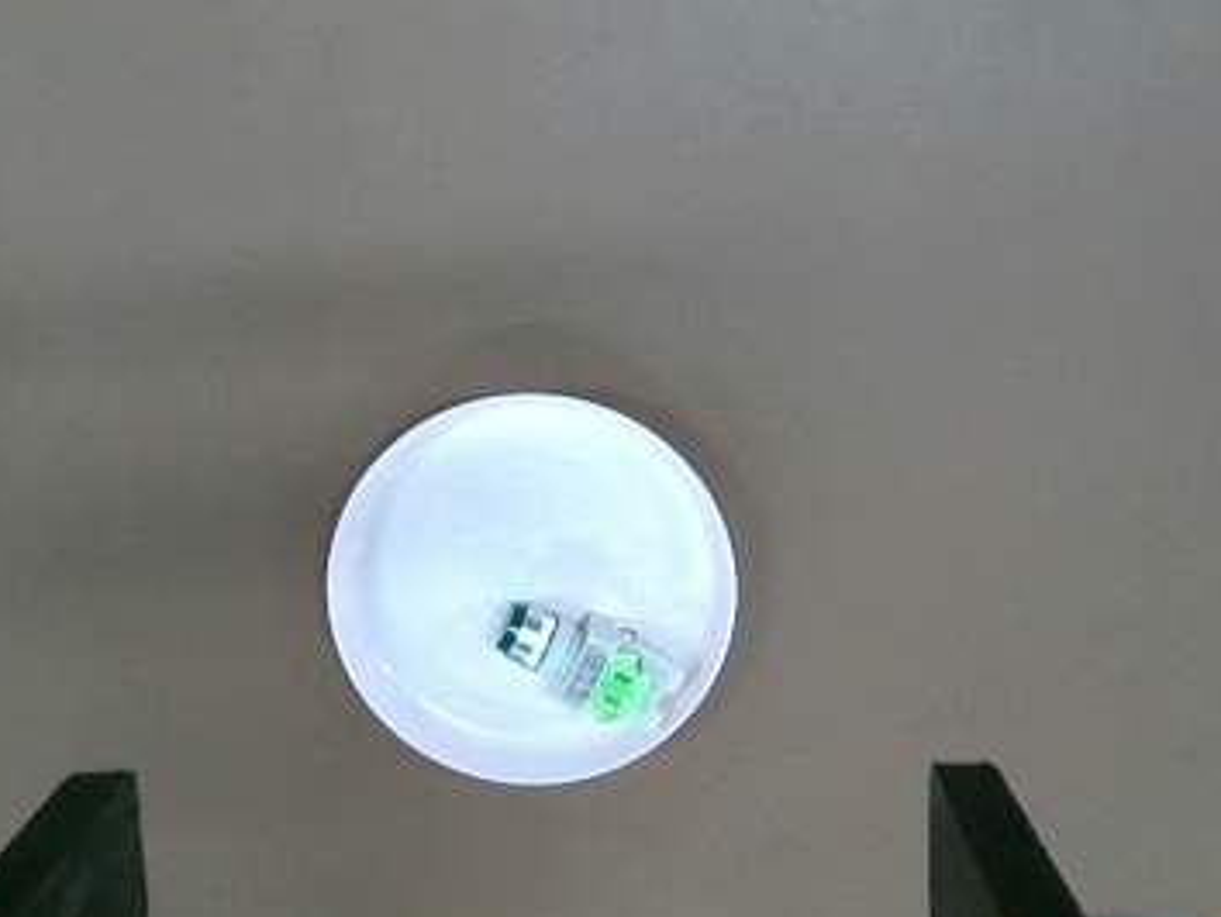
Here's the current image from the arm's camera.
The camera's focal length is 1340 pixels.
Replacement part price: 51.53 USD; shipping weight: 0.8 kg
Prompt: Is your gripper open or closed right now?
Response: Your gripper is open, with its two dark fingers wide apart.

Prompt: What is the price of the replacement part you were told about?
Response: 51.53 USD

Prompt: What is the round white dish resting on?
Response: A plain brownish-grey surface

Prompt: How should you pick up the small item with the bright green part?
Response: Grip its body gently

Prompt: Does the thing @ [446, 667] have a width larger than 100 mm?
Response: yes

